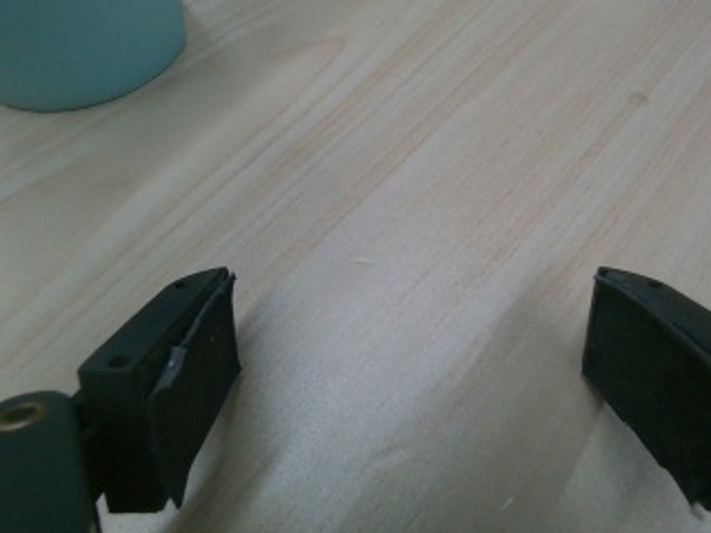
Question: How far does pixel (247,320) lie from the point of view of this shot?
Answer: It's 0.109 m away.

Question: Tell me if pixel (249,445) is beyond 0.18 m from the camera. Return a boolean.
Answer: False

Question: I need to know which of pixel (187,327) and pixel (536,87) is farther from the camera.
Answer: The more distant is pixel (536,87).

